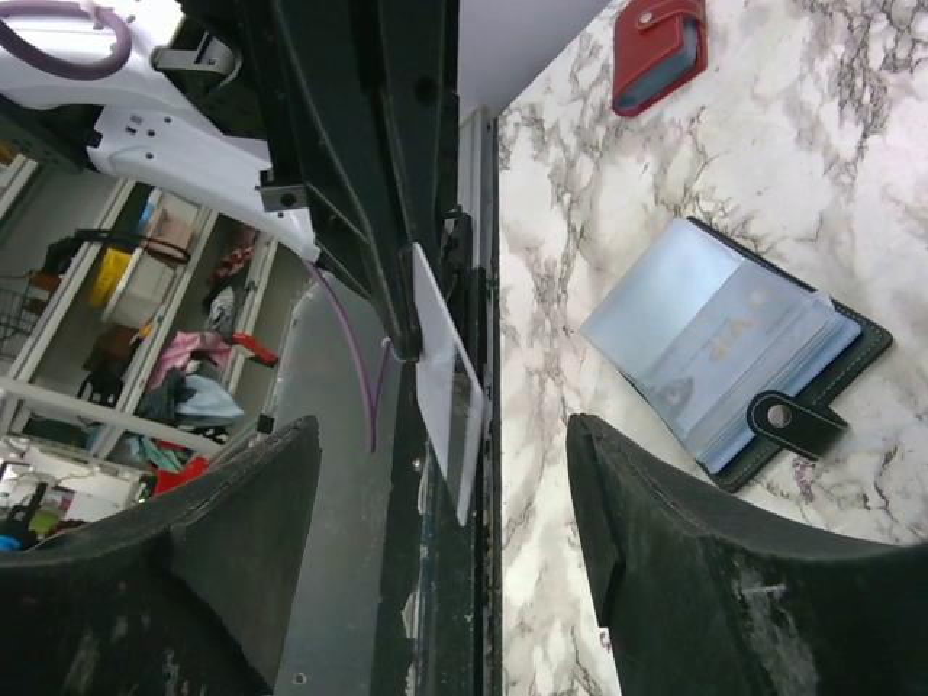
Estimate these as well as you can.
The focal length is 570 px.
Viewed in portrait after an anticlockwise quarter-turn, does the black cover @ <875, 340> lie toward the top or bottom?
top
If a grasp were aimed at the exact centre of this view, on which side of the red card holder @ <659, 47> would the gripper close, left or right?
left
